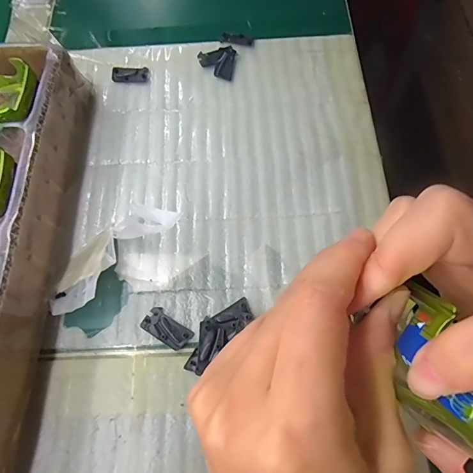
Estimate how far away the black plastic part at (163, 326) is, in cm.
26.1
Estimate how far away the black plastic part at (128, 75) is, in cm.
34.5
